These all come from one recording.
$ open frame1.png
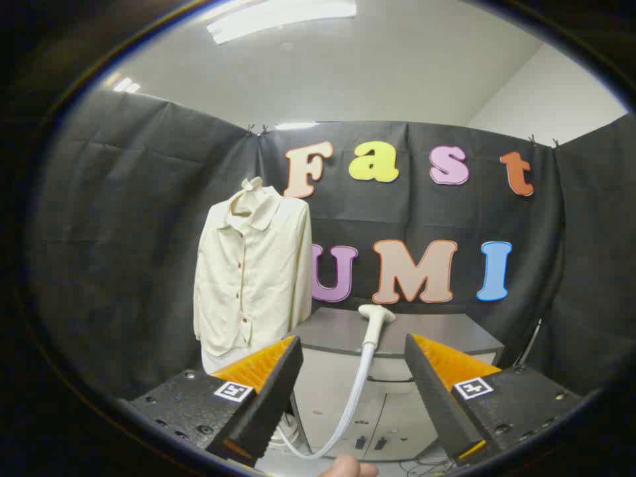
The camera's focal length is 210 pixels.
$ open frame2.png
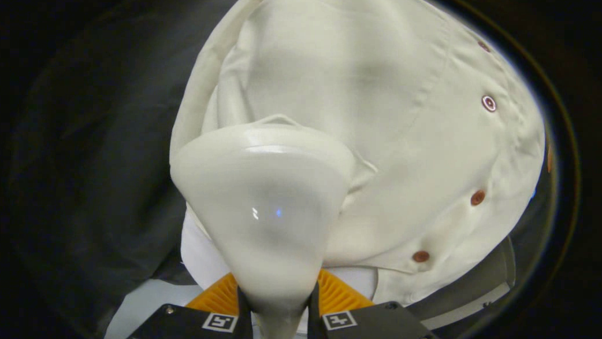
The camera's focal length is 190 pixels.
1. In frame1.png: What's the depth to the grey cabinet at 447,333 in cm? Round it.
approximately 42 centimeters
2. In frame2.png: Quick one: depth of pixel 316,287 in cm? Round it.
approximately 9 centimeters
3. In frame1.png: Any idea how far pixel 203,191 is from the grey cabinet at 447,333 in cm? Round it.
approximately 115 centimeters
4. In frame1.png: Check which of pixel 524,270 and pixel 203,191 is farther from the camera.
pixel 203,191
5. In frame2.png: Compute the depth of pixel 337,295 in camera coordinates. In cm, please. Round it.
approximately 8 centimeters
